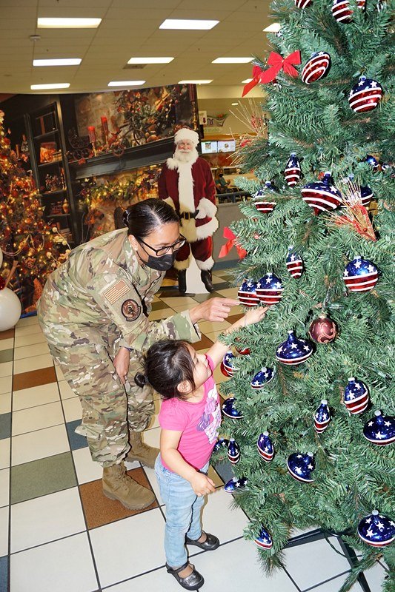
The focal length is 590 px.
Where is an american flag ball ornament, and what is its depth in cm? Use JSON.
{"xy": [322, 194], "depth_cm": 182.6}
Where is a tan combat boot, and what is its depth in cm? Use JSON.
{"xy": [125, 488], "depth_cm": 304.8}
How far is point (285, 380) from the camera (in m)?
2.157
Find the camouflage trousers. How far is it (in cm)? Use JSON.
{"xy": [105, 399], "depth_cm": 290.9}
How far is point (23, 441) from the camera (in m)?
3.734
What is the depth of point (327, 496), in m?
2.075
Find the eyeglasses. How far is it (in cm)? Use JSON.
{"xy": [165, 249], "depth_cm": 254.7}
